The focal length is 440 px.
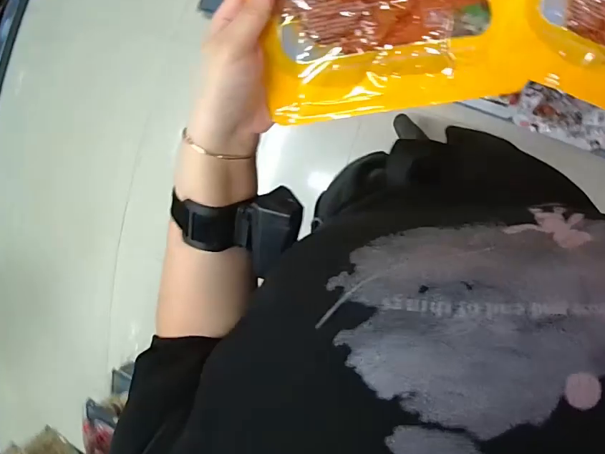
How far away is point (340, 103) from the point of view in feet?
0.93

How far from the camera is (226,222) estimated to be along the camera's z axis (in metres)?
0.32

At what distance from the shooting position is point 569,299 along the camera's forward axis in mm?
164

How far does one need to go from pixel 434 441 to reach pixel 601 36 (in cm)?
25.4

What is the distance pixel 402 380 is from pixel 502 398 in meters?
0.04

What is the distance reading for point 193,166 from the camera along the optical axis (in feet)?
0.99

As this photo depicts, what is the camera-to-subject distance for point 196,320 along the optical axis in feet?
1.13

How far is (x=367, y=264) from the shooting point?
0.679 feet

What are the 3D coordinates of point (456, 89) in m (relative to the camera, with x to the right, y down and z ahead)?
(0.098, -0.089, 0.261)

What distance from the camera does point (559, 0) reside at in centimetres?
21.0

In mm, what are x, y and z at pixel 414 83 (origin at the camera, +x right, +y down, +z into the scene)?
(70, -92, 265)

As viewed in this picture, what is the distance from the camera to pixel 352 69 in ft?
0.89

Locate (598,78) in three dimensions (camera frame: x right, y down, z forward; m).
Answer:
(0.191, -0.097, 0.228)

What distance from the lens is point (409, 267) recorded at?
7.76 inches
